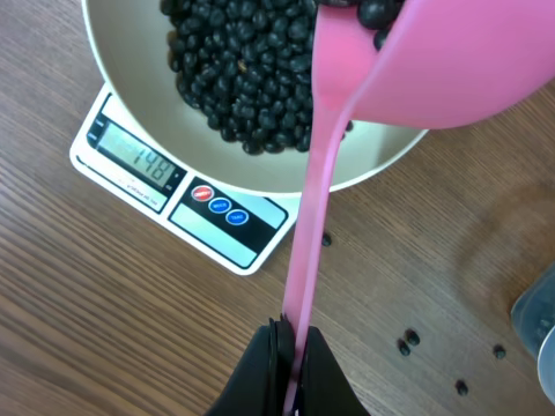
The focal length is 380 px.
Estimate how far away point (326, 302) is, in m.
0.30
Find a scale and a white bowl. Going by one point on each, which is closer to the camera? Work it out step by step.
Scale: pixel (230, 223), depth ~ 26.2 cm
White bowl: pixel (127, 24), depth ~ 17.8 cm
Comparison: 17.8 < 26.2
Closer to the camera: white bowl
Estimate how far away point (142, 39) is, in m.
0.19
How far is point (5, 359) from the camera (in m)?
0.30
